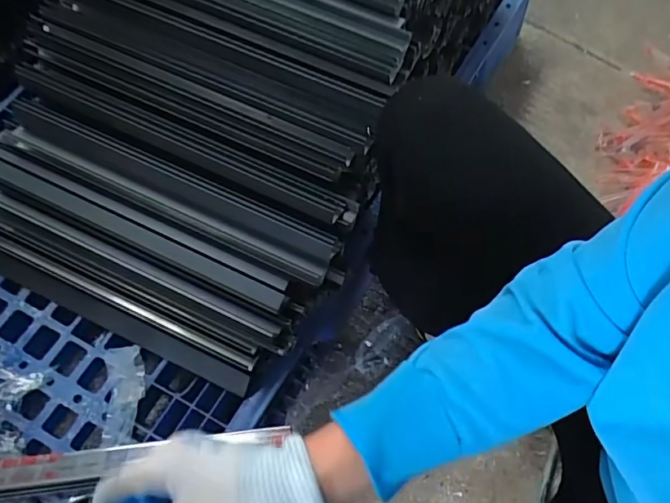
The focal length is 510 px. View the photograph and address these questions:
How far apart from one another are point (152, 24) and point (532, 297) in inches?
20.21

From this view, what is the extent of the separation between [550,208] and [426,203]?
130 millimetres

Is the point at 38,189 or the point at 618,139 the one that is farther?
the point at 618,139

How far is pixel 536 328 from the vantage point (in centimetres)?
31.2

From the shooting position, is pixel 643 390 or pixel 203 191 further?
pixel 203 191

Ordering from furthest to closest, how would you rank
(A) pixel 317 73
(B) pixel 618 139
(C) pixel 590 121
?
(C) pixel 590 121 > (B) pixel 618 139 > (A) pixel 317 73

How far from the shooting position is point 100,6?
0.632 m

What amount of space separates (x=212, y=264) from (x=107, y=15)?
0.304 metres

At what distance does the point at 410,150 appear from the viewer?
0.492 metres

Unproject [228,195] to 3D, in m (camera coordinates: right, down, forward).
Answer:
(-0.116, -0.060, 0.590)

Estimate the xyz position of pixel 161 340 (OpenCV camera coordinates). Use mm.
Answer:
(-218, 115, 664)

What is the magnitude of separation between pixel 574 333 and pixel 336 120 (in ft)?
1.118

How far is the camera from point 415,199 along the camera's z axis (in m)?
0.520

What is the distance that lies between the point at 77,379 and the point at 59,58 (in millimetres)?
391

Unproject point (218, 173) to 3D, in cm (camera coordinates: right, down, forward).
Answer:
(-12.7, -8.4, 59.5)

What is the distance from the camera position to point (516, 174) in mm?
509

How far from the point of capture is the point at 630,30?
1.007 m

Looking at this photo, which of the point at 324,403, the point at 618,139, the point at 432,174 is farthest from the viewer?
the point at 618,139

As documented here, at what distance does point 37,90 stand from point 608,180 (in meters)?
0.844

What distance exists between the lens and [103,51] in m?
0.640

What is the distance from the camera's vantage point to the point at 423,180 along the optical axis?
0.510m

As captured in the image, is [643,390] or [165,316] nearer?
[643,390]

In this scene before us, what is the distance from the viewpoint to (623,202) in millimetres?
843
